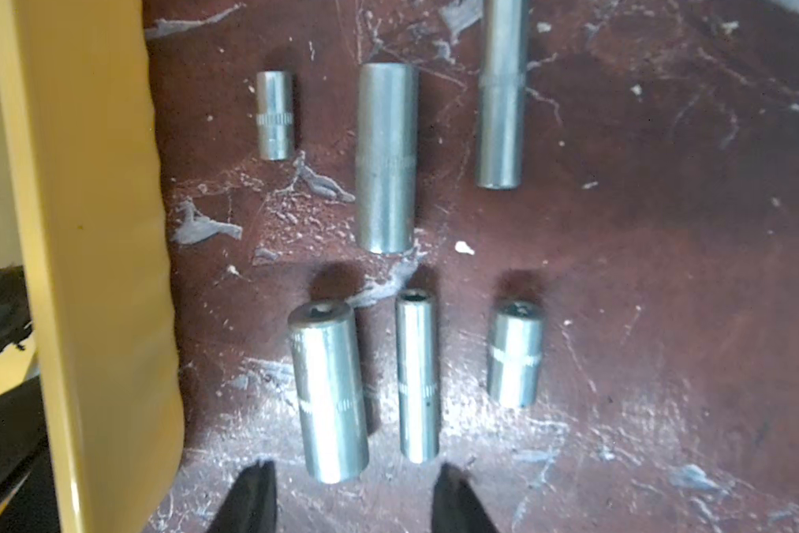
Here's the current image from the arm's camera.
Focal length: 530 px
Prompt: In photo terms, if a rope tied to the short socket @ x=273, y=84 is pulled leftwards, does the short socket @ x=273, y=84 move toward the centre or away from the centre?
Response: away from the centre

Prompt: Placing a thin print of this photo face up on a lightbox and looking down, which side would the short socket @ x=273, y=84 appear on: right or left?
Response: left

